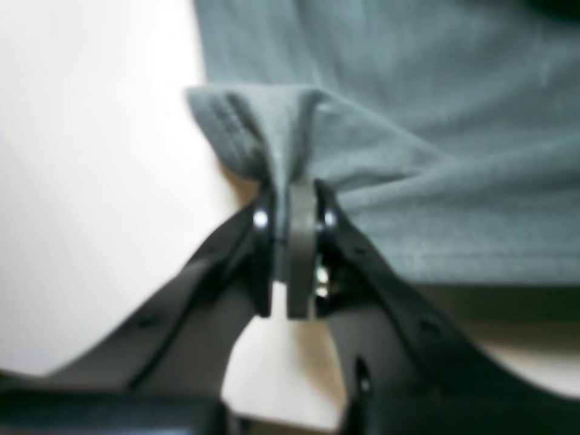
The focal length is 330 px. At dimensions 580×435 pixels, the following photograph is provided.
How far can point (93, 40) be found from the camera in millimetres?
198

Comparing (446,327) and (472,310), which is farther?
(472,310)

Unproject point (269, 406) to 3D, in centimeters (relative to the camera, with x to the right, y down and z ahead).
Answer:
(-1.2, 10.7, 18.4)

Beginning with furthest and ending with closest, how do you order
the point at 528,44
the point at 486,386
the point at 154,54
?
the point at 154,54 → the point at 528,44 → the point at 486,386

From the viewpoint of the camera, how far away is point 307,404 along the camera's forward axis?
178 mm

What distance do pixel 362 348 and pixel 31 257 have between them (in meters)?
0.25

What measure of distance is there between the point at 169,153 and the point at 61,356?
0.543ft

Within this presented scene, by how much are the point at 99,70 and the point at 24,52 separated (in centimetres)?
6.8

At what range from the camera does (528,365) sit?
0.489 feet

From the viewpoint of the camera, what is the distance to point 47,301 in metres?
0.23

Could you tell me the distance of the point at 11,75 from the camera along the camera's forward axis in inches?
8.65

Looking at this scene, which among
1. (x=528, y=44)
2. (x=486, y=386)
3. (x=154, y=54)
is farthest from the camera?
(x=154, y=54)

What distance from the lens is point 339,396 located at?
0.17m

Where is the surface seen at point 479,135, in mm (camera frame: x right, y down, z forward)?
(81, -35, 141)

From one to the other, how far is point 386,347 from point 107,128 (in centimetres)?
20.4

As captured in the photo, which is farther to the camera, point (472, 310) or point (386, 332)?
point (472, 310)

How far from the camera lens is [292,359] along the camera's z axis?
0.18m

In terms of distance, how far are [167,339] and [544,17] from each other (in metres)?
0.18

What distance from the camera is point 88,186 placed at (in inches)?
8.18

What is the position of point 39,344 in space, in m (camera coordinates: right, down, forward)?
(-0.180, 0.091, 0.231)

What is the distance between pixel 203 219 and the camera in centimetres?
18.8

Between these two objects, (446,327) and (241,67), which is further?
(241,67)
